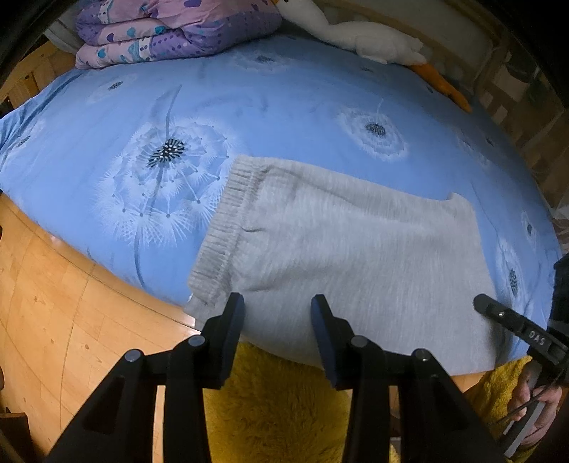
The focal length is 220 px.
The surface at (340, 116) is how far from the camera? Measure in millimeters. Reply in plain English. It's 311 millimetres away.
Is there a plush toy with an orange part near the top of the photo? Yes, a white plush item with an orange part lies near the top right.
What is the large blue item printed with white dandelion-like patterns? It is a bed sheet or similar cloth covering a bed.
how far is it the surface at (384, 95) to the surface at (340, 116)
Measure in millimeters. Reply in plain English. Approximately 237 millimetres.
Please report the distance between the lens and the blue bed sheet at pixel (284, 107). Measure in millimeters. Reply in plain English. The depth is 296 millimetres.
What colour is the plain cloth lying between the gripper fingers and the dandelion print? The plain cloth is grey.
